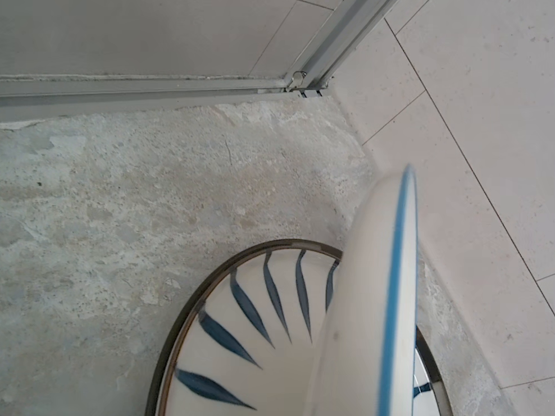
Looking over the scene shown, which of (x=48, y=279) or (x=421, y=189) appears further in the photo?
(x=421, y=189)

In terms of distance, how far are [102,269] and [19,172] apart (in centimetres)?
5.7

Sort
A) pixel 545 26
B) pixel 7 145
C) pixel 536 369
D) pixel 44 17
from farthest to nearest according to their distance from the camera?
pixel 536 369 > pixel 545 26 > pixel 44 17 > pixel 7 145

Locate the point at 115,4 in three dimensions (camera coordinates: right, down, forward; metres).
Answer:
(-0.102, -0.119, 0.271)

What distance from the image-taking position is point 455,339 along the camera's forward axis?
0.348 metres

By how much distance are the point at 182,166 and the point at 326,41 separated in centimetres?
24.7

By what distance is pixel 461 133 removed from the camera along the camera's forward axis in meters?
0.377

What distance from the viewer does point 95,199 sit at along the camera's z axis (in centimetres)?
20.7

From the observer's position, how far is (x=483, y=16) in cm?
34.8

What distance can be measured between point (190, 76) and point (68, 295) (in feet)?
0.793

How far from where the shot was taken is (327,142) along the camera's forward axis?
367 mm

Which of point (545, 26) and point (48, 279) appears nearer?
point (48, 279)

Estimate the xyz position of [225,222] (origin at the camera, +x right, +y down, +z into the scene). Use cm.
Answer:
(-3.3, 1.0, 24.9)

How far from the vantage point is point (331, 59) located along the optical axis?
1.417 ft

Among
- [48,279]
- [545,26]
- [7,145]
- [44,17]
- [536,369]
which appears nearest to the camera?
[48,279]

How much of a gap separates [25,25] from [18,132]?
81 mm

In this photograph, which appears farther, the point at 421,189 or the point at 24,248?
the point at 421,189

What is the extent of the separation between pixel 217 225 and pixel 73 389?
4.58 inches

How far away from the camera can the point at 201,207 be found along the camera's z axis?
244mm

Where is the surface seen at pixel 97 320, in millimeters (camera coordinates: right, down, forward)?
(-84, 50, 177)

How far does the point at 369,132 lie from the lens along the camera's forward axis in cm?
44.0

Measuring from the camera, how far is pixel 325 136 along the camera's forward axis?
371mm

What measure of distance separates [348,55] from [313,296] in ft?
0.969
